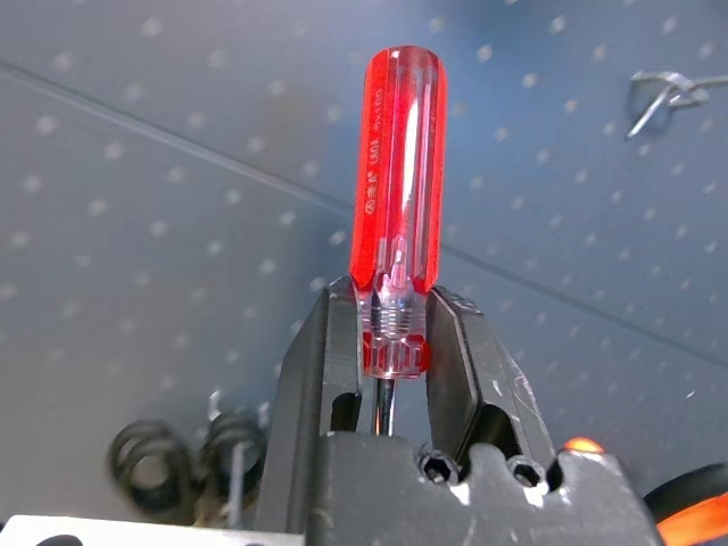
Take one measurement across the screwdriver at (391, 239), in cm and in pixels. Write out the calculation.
True size ≈ 2.4 cm
Edges: (353, 238), (439, 242)
Size in pixels = √((439 - 353)² + (242 - 238)²) = 86 px
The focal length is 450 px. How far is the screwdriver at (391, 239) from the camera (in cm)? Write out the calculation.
Distance from the camera = focal length · true size / size in pixels = 450 · 2.4 / 86 = 12.6 cm
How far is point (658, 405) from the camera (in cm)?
28.2
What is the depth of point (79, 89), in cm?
17.0
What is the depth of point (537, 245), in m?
0.229
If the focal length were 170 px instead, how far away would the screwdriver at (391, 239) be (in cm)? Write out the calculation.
Distance from the camera = focal length · true size / size in pixels = 170 · 2.4 / 86 = 4.7 cm
